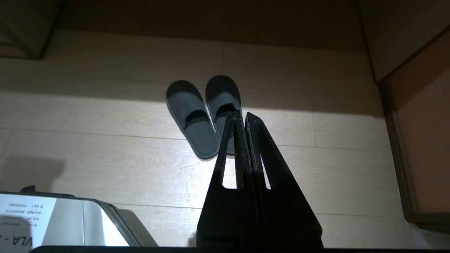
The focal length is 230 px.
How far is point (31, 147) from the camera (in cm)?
65.8
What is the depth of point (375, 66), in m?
0.819
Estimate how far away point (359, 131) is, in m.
0.748
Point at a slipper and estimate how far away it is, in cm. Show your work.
Pixel: (183, 97)
Edge pixels: (178, 126), (206, 112)
Size in the image = √((206 − 178)² + (126 − 112)²) = 31 px
Real size ≈ 9.8 cm
Distance = focal length × real size ÷ size in the image = 230 × 9.8 ÷ 31 = 72.7 cm
